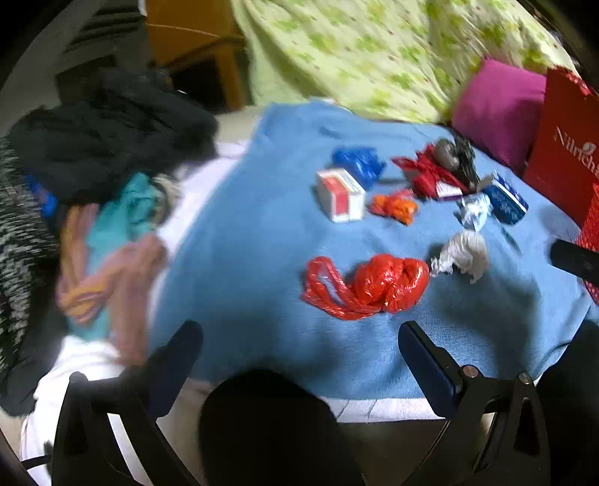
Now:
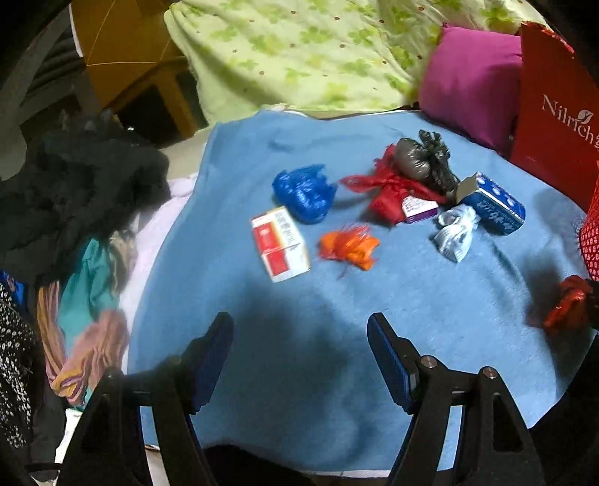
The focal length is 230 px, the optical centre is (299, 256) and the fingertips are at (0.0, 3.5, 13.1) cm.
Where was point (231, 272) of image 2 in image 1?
[292, 210]
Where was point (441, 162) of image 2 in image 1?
[469, 160]
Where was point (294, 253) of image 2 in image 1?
[355, 199]
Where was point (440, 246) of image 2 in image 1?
[462, 219]
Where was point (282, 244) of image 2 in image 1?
[347, 189]
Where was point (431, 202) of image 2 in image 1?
[457, 188]
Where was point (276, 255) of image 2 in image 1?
[343, 197]
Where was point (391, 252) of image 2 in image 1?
[426, 216]
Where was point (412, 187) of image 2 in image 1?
[444, 175]
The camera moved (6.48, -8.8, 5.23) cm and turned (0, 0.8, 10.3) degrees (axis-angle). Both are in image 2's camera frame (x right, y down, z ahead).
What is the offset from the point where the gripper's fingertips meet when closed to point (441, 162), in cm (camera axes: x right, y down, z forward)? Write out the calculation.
Same point in image 1: (469, 160)
Lens distortion: too large to triangulate
Estimated depth ≈ 22.3 cm
Right of the camera ≈ 17.4 cm
Down from the camera ≈ -11.5 cm
Offset = (right, down, depth) - fingertips = (17.4, -11.5, 22.3) - (0.0, 3.5, 13.1) = (17.4, -15.0, 9.2) cm
Between the fingers? no
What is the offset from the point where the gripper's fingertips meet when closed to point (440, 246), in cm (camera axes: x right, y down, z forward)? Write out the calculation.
Same point in image 1: (462, 219)
Lens distortion: too large to triangulate
Estimated depth ≈ 23.5 cm
Right of the camera ≈ 16.7 cm
Down from the camera ≈ -1.2 cm
Offset = (right, down, depth) - fingertips = (16.7, -1.2, 23.5) - (0.0, 3.5, 13.1) = (16.7, -4.7, 10.4) cm
Between the fingers? no
